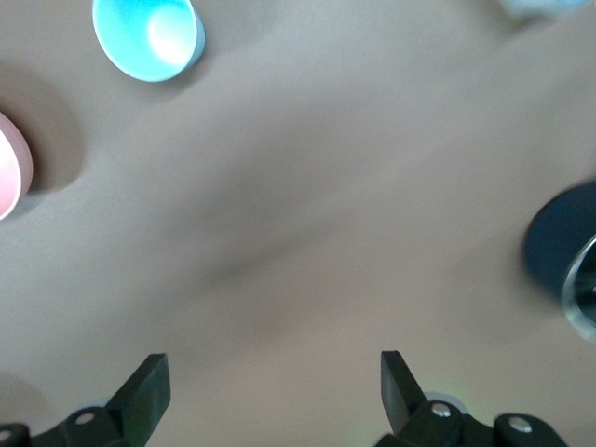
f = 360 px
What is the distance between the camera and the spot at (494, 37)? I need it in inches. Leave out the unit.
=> 13.8
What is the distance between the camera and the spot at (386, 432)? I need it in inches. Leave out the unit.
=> 22.2
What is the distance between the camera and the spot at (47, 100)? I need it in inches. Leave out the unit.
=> 14.2
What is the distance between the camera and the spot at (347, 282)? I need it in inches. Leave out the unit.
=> 17.9
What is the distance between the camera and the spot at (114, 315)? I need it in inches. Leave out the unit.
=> 18.4
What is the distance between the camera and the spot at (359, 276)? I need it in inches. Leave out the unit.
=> 17.8
